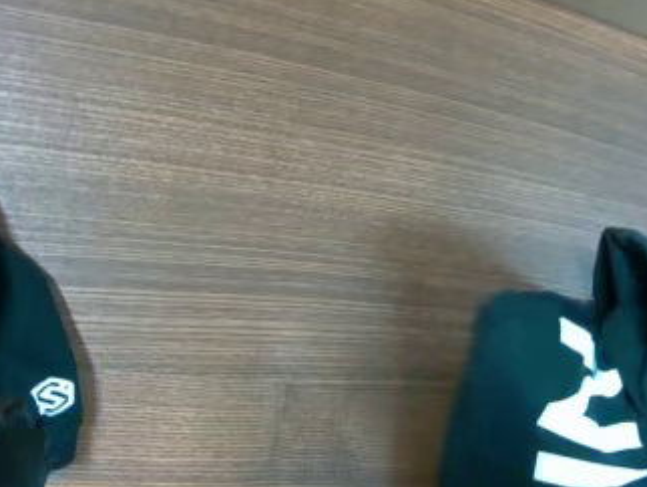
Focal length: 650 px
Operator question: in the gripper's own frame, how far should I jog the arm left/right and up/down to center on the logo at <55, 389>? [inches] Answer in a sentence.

To center the logo at <55, 389> on the tool axis, the gripper moves 5.5 in left and 5.2 in down.

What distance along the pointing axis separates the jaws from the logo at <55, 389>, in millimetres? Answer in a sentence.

The fingertips would draw even with the logo at <55, 389> after a forward move of 152 mm.

